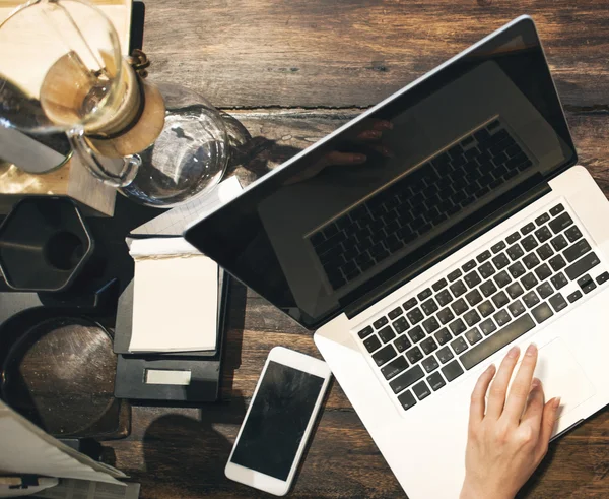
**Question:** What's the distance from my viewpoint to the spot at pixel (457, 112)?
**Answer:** Its depth is about 86.3 cm.

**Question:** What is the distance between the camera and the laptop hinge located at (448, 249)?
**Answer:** That's 98.6 cm.

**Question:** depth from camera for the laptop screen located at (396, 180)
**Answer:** It's about 88.5 cm away.

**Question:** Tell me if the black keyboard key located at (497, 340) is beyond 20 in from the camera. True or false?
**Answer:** True.

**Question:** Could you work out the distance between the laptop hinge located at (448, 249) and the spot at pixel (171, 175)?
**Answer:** Roughly 33.0 cm.

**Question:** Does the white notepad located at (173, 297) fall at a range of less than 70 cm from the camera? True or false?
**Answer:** False.

